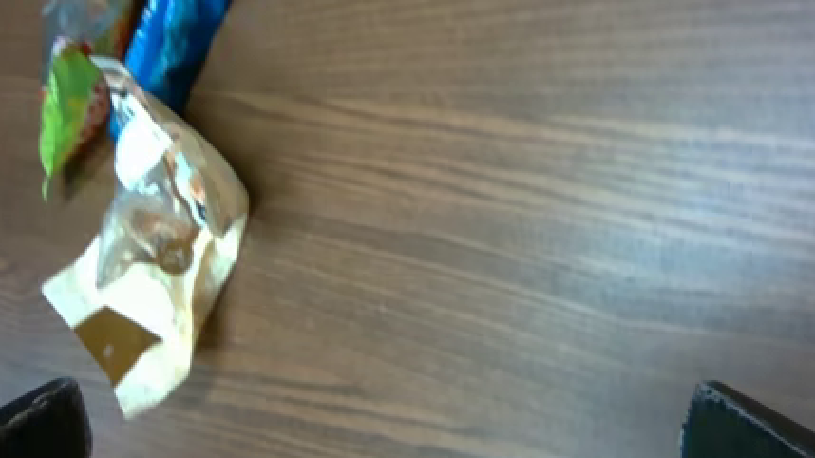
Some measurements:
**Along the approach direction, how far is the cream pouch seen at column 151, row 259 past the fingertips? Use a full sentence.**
Depth-wise, along the approach, the cream pouch seen at column 151, row 259 lies in front of the fingers by 26.7cm.

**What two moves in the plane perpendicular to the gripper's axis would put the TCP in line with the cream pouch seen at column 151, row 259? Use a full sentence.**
Aligning the claw with the cream pouch seen at column 151, row 259 in gripper coordinates takes 15.0cm left and 13.5cm down.

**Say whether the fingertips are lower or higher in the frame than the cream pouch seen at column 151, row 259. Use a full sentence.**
In the frame, the fingertips appear lower than the cream pouch seen at column 151, row 259.

